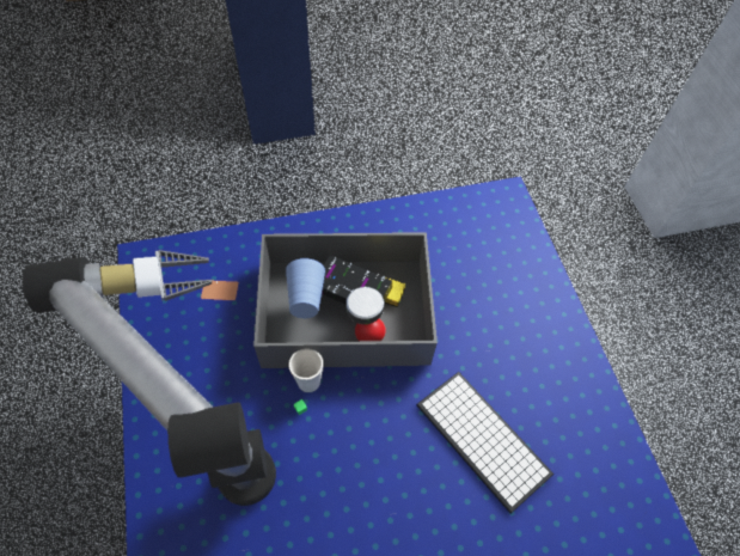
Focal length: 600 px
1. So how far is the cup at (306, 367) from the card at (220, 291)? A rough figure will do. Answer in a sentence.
That's roughly 0.3 m.
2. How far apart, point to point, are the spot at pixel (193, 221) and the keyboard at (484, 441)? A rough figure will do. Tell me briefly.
roughly 1.6 m
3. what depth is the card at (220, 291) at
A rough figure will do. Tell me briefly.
Depth: 1.5 m.
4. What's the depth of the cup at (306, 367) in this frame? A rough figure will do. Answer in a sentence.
The depth is 1.4 m.
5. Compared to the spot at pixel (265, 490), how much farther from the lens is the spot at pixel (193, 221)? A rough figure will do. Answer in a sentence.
Depth difference is 1.3 m.
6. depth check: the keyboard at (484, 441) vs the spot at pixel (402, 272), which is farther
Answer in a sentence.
The spot at pixel (402, 272) is the farther one.
